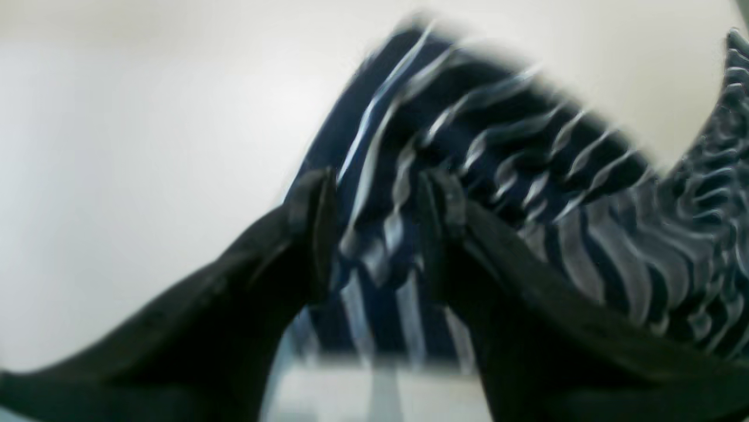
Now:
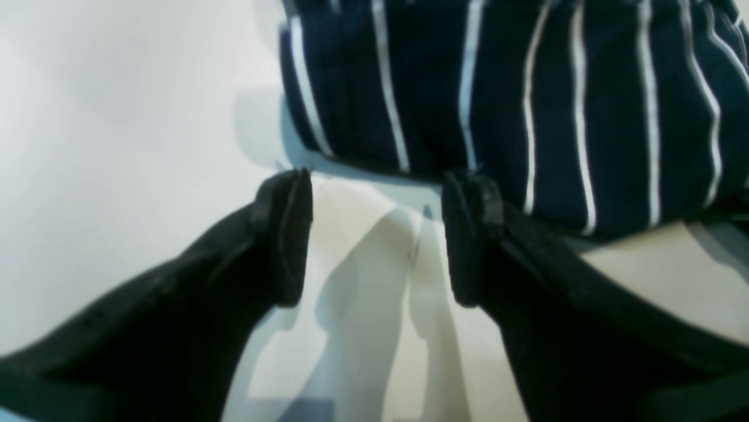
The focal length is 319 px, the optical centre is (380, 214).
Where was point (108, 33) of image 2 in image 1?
[167, 257]
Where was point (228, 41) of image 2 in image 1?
hidden
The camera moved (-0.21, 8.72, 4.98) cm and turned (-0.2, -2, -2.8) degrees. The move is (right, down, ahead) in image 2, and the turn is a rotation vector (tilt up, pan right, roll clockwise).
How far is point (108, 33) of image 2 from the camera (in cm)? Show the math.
Same point in image 1: (167, 257)
Lens distortion: small
With the camera's turn undone = (167, 257) rotated by (0.2, 2, 2.8) degrees = (181, 245)
Parallax in y = 245 - 33 = 212 px
Pixels from centre = 245 - 214 = 31 px
Depth = (focal length * move down - pixels from centre * move ahead) / parallax = (319 * 8.72 - 31 * 4.98) / 212 = (2781.68 - 154.38) / 212 = 2627.3 / 212 = 12.4 cm
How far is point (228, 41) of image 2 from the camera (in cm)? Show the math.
Same point in image 1: hidden, so can't triangulate
Depth by eye: about 12.9 cm
